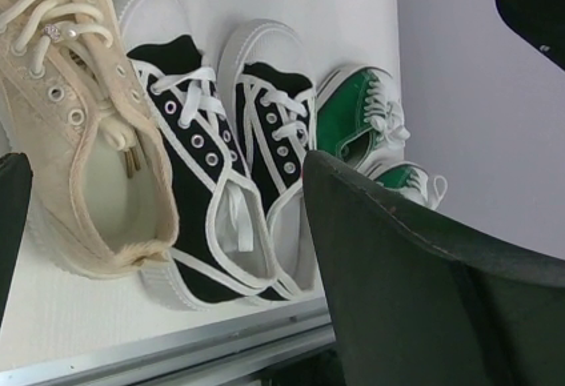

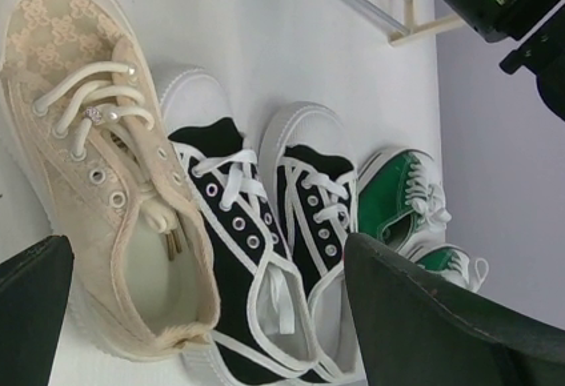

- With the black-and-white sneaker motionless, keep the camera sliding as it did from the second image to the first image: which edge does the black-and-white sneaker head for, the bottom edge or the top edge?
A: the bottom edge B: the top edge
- B
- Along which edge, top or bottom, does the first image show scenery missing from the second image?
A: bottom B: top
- A
